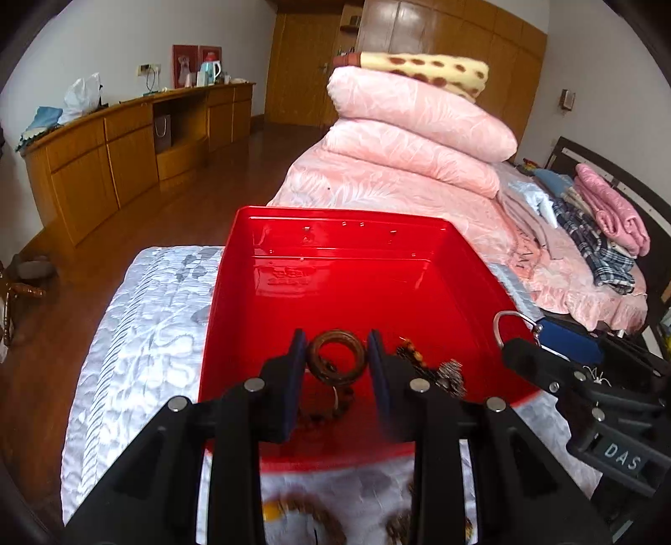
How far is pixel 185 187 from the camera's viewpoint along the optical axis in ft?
4.54

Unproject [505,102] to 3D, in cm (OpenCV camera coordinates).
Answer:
(208.8, -215.9, 215.1)

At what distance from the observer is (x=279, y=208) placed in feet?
0.83

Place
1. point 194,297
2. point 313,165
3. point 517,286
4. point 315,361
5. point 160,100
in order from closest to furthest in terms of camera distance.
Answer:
point 315,361, point 194,297, point 517,286, point 313,165, point 160,100

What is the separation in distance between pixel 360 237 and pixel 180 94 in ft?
5.89

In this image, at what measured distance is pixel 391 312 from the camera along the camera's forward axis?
261 millimetres

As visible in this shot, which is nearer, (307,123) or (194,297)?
(194,297)

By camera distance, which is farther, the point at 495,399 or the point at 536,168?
the point at 536,168

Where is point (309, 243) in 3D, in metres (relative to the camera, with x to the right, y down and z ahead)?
(-0.031, -0.036, 0.287)

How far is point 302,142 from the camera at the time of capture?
2468 mm

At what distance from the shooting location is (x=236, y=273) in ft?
0.71

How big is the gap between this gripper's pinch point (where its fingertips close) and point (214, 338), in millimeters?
76

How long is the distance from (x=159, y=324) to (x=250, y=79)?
3683 millimetres

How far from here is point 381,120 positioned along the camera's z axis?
27.65 inches

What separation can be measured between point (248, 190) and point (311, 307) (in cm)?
143.6

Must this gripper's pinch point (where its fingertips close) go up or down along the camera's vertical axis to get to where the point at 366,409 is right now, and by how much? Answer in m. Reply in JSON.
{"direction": "down", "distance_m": 0.068}

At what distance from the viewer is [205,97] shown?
4.723 ft

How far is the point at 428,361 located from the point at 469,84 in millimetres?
890

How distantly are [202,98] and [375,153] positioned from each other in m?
1.67

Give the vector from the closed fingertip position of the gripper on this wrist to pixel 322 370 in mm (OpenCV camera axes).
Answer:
(-7, 9, -17)

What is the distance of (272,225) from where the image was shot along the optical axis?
0.26 m

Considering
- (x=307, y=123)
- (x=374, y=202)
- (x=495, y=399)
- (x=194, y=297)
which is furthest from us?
(x=307, y=123)

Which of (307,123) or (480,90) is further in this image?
(307,123)

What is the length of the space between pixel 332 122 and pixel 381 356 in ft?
12.53

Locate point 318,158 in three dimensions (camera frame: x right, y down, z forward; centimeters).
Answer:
(-5.7, -36.0, 73.3)

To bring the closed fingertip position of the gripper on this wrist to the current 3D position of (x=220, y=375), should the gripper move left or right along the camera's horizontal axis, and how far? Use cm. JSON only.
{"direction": "left", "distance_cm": 7.3}

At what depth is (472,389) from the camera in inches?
7.89
